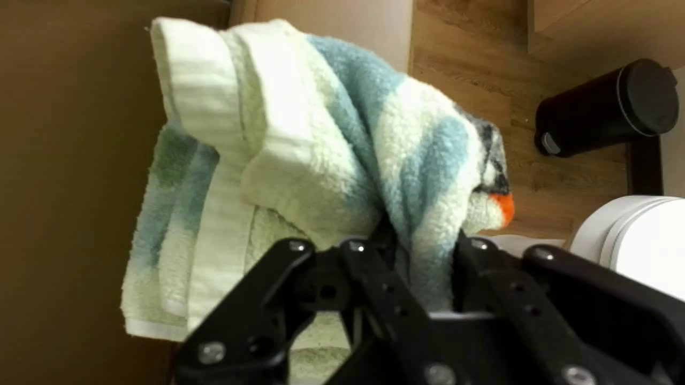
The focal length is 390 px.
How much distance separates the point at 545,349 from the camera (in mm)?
80

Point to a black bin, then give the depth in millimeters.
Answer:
(593, 112), 1079 millimeters

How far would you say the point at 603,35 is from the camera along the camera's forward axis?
1146 mm

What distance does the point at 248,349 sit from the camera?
0.086 meters

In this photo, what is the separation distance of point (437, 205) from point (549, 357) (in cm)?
6.3

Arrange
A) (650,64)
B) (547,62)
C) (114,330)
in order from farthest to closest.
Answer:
(547,62) > (650,64) > (114,330)

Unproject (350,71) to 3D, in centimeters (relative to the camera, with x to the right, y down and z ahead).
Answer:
(0.2, -4.9, 15.7)

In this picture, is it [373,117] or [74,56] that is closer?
[373,117]

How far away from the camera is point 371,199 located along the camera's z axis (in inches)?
5.96

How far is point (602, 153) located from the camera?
53.09 inches

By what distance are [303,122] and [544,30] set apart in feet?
4.078

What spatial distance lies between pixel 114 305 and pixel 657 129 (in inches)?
48.60

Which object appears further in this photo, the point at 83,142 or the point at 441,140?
the point at 83,142

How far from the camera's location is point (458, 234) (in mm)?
139

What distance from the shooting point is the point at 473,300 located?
11.6 cm

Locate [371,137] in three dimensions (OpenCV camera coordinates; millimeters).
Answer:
(10, -21, 150)

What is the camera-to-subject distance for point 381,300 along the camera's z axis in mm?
96

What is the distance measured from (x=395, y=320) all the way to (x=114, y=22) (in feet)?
1.384
